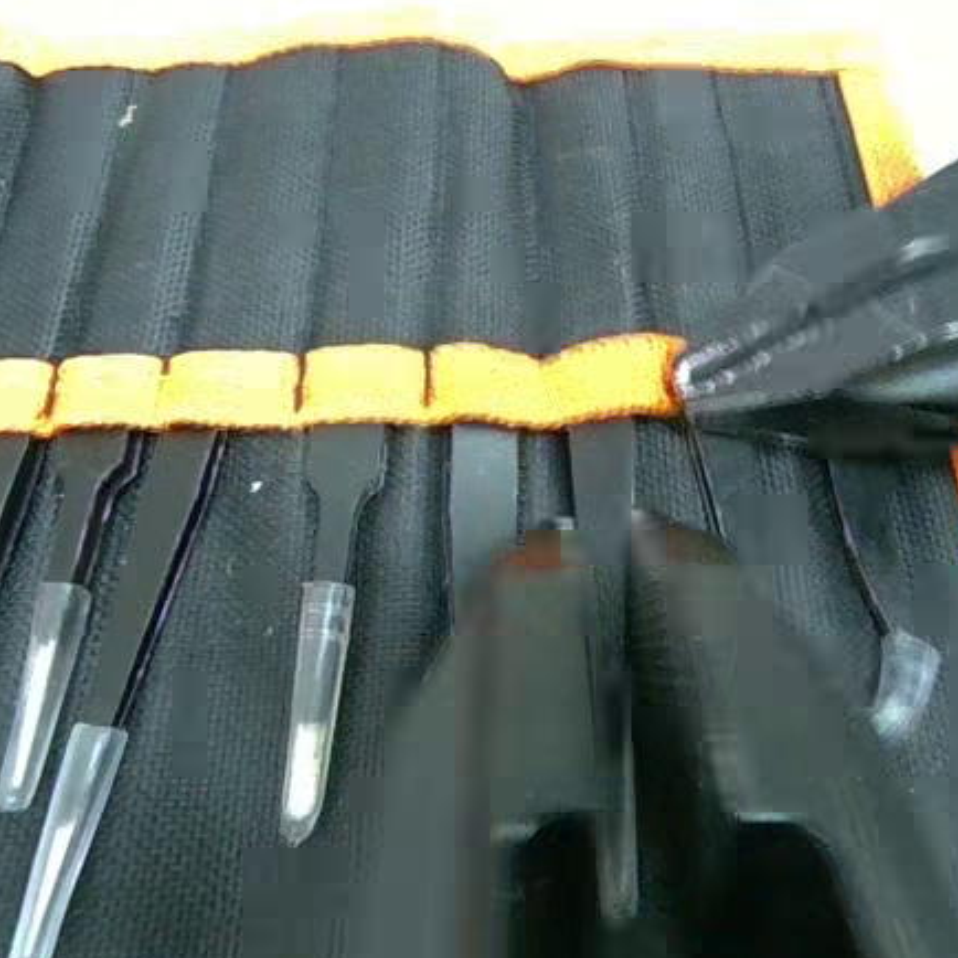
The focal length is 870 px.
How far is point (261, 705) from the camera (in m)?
0.097
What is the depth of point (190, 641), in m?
0.100
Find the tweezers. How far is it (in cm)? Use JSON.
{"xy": [96, 464], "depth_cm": 10.9}
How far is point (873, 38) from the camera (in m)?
0.157
